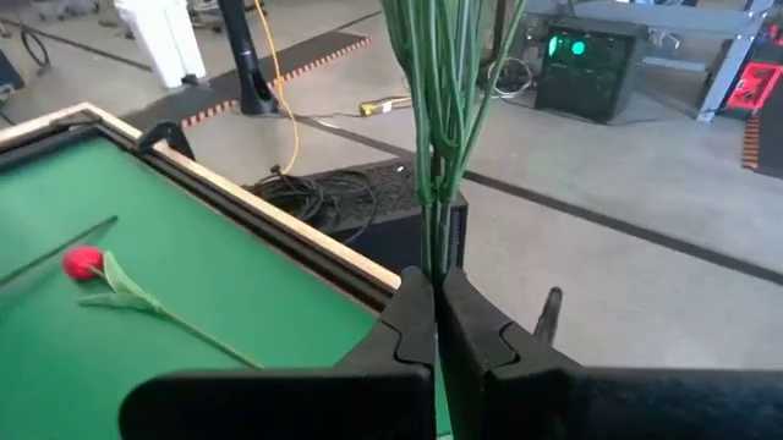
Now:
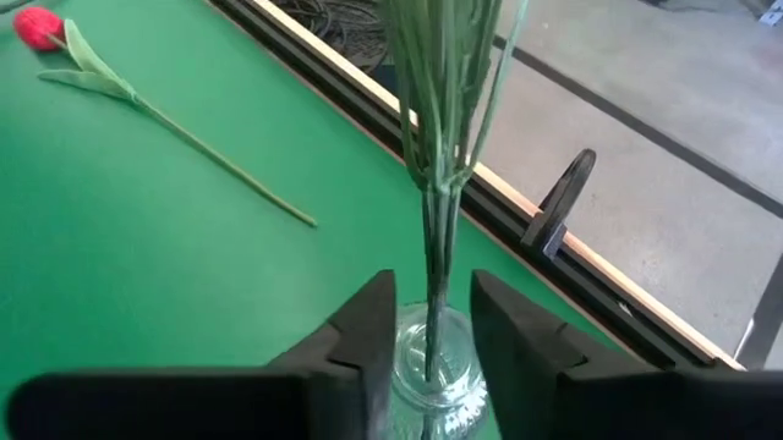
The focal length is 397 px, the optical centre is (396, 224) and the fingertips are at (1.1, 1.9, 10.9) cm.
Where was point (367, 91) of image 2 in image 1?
[362, 271]
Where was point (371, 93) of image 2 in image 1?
[365, 273]
